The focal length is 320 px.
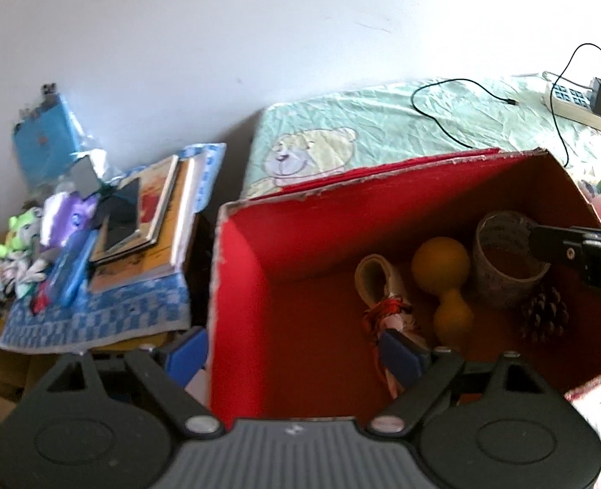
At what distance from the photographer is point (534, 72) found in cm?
48.6

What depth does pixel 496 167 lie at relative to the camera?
0.735 ft

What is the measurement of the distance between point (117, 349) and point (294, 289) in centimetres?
26.7

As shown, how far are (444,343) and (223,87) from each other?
59.6cm

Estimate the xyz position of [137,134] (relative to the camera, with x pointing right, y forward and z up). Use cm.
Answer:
(-38.3, 64.2, 26.1)

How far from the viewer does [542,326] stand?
0.675 ft

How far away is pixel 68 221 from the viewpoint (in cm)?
51.8

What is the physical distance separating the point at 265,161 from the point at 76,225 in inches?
16.40

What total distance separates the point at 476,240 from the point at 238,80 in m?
0.53

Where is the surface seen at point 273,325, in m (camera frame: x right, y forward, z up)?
(-0.027, 0.316, -0.082)

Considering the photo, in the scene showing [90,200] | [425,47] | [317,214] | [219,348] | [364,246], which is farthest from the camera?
[90,200]

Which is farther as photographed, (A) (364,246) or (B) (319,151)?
(B) (319,151)

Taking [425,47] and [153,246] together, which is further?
[425,47]

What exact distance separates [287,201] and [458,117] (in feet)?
1.30

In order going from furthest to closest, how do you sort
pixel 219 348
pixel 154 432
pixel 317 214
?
pixel 317 214
pixel 219 348
pixel 154 432

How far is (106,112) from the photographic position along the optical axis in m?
0.58

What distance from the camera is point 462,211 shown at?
26.5 cm

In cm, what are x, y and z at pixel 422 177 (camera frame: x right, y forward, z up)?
(9.6, 23.3, 5.3)

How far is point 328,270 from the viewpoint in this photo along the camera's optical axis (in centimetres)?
32.7

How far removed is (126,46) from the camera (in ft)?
1.55

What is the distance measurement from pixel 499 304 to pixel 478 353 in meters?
0.05

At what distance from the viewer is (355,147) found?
0.46 m

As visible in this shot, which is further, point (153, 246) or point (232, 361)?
point (153, 246)
